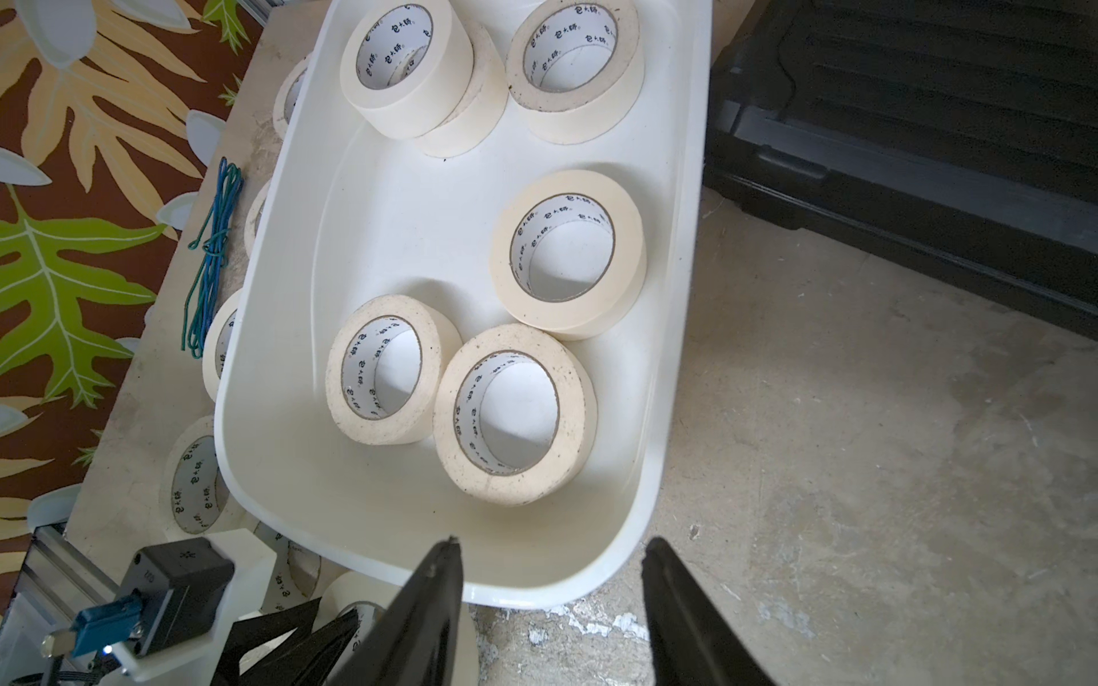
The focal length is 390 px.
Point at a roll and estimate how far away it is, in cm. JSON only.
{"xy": [398, 98], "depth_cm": 31.5}
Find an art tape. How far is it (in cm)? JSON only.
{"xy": [394, 334], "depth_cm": 35.5}
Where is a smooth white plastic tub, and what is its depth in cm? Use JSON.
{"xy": [379, 218], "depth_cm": 39.1}
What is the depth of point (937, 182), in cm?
18.5
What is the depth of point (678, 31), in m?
0.309
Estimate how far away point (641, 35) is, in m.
0.301
